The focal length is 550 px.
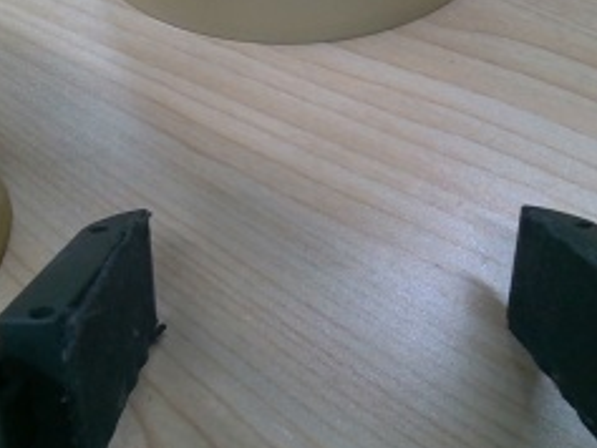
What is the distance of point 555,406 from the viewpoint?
10.1 cm

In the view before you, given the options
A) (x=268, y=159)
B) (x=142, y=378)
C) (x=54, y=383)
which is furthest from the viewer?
(x=268, y=159)

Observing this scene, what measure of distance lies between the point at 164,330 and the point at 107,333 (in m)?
0.036

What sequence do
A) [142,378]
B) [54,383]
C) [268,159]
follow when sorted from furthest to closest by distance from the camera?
[268,159] → [142,378] → [54,383]

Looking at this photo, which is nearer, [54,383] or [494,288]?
[54,383]

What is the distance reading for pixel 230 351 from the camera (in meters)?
0.105

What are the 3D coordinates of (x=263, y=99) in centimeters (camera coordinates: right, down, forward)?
(-0.9, -3.1, 13.3)

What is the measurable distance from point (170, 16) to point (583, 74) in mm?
108

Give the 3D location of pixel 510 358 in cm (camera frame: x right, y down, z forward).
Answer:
(4.0, 2.5, 10.5)

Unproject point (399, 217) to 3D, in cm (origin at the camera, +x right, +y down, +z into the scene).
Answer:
(2.2, -0.1, 11.9)

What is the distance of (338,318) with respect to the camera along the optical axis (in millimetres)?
108

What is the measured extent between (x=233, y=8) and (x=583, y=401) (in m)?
0.111

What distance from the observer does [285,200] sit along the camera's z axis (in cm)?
12.0

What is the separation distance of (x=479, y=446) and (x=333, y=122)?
0.075m

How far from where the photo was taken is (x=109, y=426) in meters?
0.072

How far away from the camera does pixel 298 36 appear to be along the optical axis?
13.9cm

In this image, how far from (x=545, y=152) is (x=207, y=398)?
0.092 m

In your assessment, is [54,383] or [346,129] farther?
[346,129]

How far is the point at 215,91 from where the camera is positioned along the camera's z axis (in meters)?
0.134

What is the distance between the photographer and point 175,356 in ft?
0.342

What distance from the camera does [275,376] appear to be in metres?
0.103

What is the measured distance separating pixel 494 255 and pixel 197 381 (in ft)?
0.213

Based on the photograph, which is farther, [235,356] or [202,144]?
[202,144]
